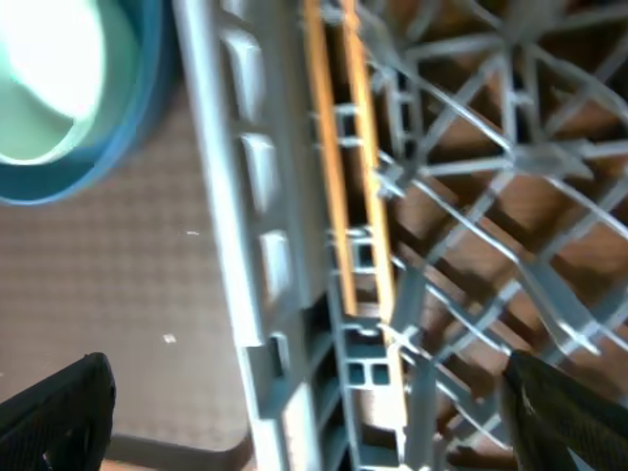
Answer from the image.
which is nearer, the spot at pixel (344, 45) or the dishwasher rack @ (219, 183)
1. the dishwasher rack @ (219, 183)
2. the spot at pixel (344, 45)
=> 1.
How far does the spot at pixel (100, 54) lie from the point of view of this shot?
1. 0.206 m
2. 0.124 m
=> 1.
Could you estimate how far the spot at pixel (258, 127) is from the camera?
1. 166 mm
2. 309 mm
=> 1.
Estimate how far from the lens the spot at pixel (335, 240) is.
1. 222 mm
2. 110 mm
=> 1.
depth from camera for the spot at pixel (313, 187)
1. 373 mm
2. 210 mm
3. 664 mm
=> 2.
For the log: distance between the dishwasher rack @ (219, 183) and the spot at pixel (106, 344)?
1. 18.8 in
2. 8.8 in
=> 2.
